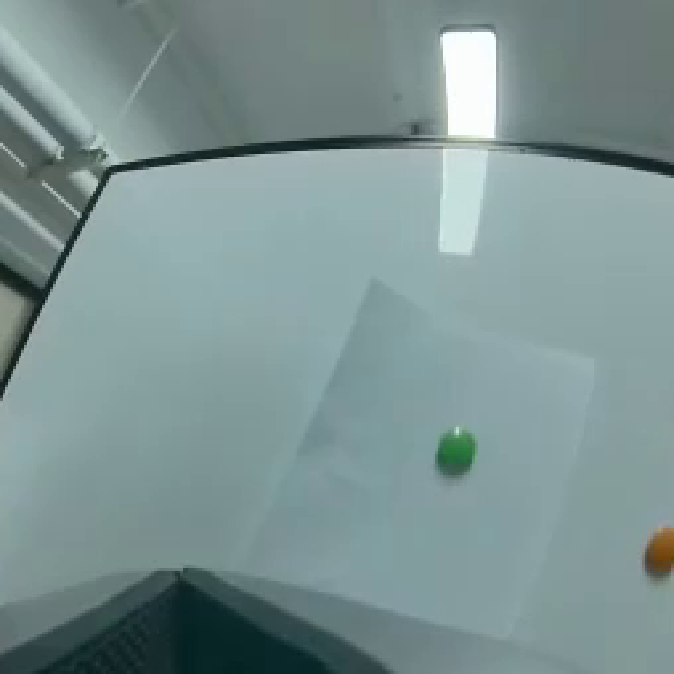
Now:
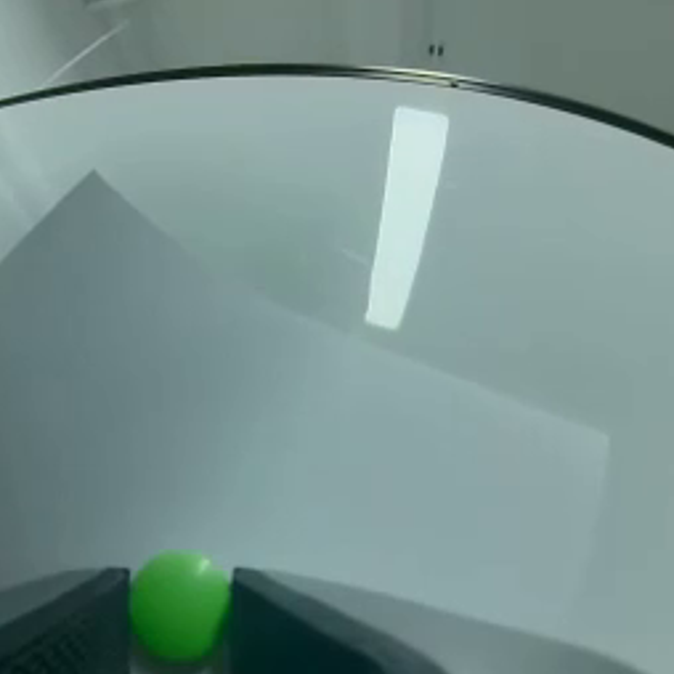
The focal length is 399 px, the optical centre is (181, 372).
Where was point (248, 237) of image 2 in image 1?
[435, 283]
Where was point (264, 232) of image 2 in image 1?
[442, 280]
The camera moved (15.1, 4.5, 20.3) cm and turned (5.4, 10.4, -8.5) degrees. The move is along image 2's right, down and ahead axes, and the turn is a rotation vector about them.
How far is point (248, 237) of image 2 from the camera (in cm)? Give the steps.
Match in image 1: (435, 283)
Lens distortion: too large to triangulate
Estimated depth ~ 18.0 cm
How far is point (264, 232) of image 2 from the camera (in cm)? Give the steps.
Match in image 1: (442, 280)
Lens distortion: too large to triangulate
Estimated depth ~ 17.9 cm
